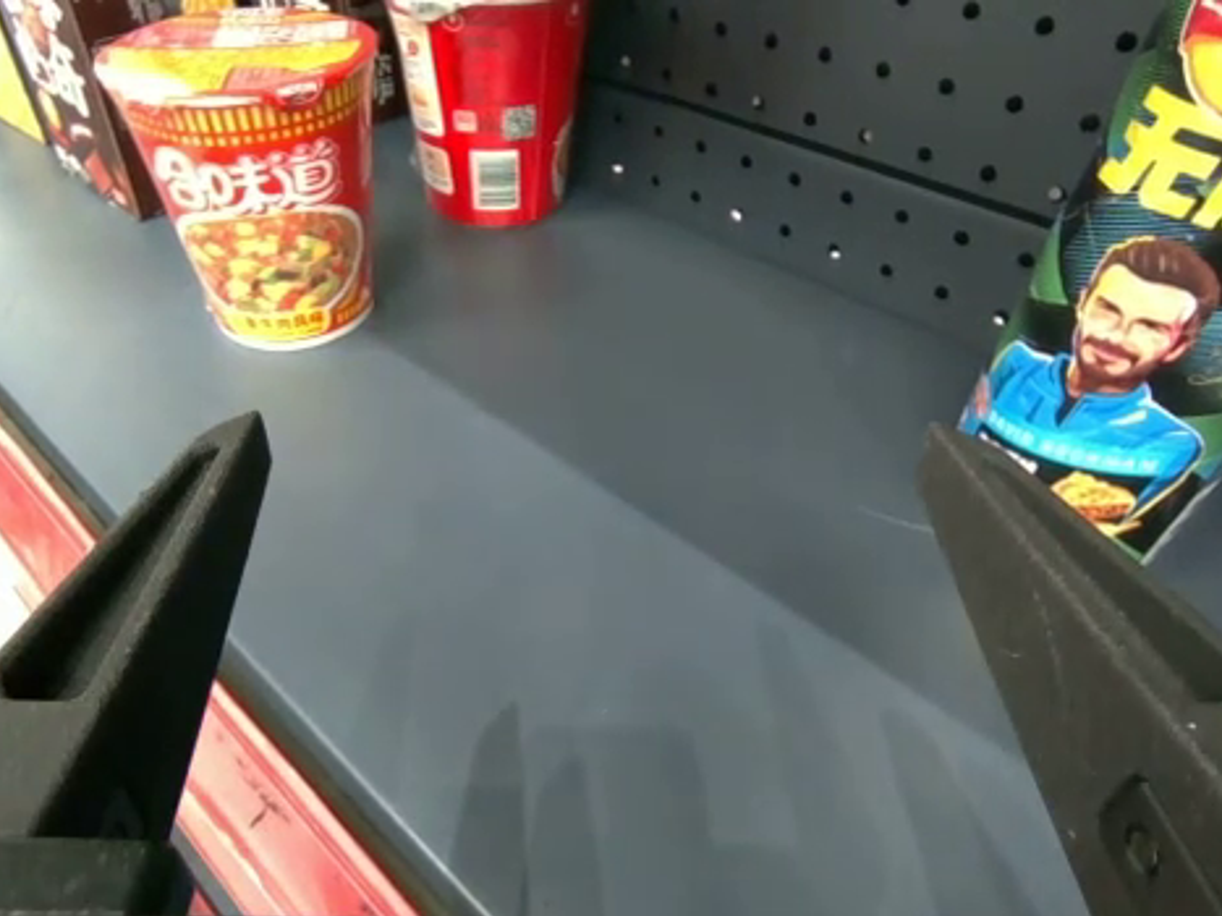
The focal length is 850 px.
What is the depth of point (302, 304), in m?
0.326
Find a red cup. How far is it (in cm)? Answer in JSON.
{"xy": [488, 105], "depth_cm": 37.2}
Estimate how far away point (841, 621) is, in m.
0.243
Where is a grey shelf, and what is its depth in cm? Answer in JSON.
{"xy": [569, 472], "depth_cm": 28.6}
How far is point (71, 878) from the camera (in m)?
0.060
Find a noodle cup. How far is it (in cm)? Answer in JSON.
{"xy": [262, 171], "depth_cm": 28.3}
